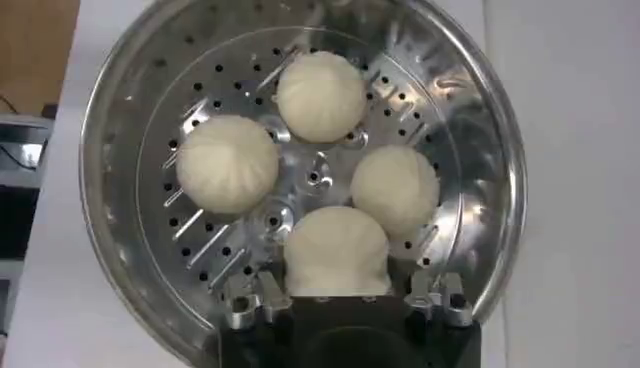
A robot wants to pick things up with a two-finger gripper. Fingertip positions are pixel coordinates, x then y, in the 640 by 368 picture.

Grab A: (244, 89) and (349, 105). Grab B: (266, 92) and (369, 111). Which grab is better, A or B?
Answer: B

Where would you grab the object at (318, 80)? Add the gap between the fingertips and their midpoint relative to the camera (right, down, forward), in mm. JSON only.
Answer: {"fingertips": [[268, 81], [368, 123]], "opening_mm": 90, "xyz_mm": [-2, -72, 273]}

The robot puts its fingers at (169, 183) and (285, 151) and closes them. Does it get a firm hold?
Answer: Yes

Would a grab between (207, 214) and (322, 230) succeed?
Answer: No

